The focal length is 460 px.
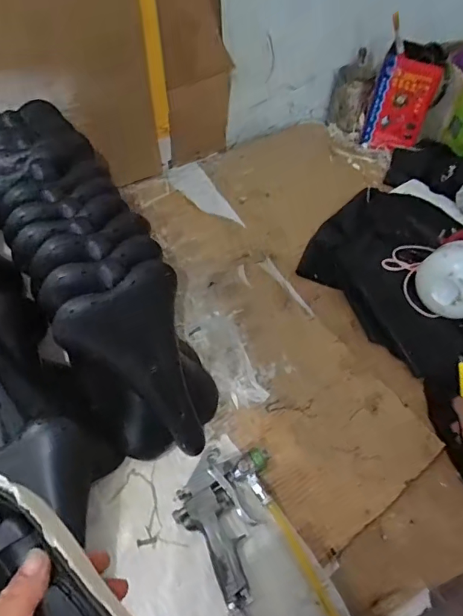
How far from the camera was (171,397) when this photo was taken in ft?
1.864

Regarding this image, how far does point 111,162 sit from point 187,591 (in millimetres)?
703

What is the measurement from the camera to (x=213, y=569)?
52.6cm

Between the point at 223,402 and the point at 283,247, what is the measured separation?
318 millimetres

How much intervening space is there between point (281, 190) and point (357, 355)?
47.7 cm

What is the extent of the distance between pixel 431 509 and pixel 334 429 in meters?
0.150

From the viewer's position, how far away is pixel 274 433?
2.080 feet

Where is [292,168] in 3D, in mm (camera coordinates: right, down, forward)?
(132, -305, 1013)

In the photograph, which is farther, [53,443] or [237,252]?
[237,252]

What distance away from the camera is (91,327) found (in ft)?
1.691

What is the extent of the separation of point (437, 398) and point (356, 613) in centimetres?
29.1

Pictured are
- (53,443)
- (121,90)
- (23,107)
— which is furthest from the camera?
(121,90)

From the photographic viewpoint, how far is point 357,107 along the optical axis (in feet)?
3.314

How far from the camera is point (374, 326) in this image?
0.740 meters

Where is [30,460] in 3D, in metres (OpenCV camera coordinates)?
(-0.229, 0.174, 0.524)

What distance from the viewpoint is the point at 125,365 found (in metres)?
0.542

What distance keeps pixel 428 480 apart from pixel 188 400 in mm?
329

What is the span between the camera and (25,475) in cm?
51.9

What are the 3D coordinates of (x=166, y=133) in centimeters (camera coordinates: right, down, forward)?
(-12.1, -32.4, 85.9)

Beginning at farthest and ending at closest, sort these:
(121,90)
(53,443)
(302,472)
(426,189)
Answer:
1. (426,189)
2. (121,90)
3. (302,472)
4. (53,443)

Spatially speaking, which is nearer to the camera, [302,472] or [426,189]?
[302,472]

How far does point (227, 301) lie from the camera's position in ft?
2.462

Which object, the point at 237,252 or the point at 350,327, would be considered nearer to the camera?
the point at 350,327
